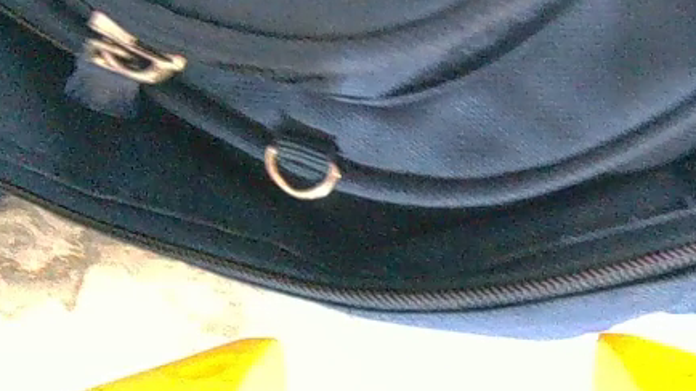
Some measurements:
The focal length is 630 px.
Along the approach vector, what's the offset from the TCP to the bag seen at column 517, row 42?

1.5 inches or so.

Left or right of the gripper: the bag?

I'd say right.

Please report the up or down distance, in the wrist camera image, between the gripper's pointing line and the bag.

I'd say 1.5 inches up.

